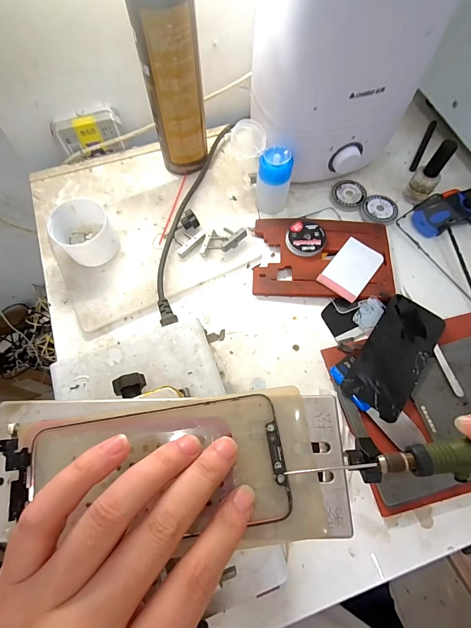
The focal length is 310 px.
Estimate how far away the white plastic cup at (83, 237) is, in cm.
37.7
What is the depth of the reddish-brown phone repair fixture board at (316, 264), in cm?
38.7
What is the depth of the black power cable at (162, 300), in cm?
39.7
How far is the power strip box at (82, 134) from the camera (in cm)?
43.7
